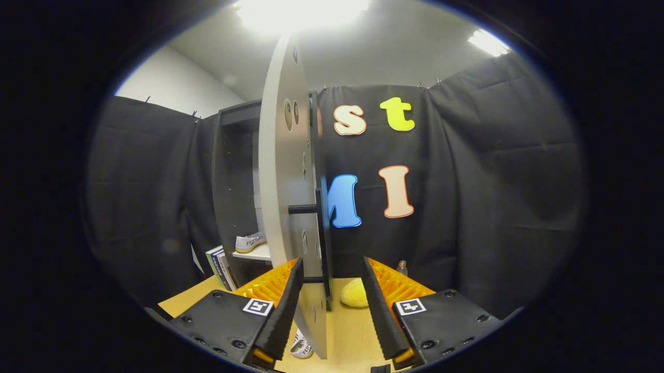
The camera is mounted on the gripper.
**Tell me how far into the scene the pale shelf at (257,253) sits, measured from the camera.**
I'd estimate 46.3 cm.

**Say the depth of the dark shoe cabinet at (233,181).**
Depth: 51.6 cm.

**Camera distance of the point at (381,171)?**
I'd say 92.6 cm.

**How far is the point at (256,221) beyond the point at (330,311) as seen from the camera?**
15.2 cm farther.

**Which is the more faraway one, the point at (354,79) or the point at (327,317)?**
That's the point at (354,79).

